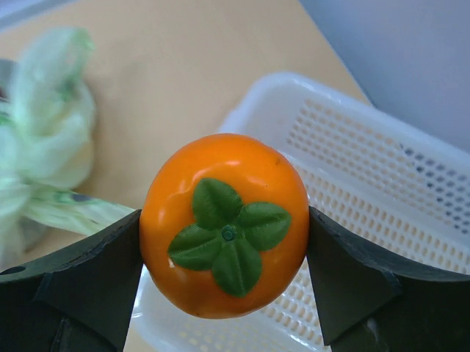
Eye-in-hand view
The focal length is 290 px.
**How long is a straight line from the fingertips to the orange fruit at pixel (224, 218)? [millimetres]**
38 millimetres

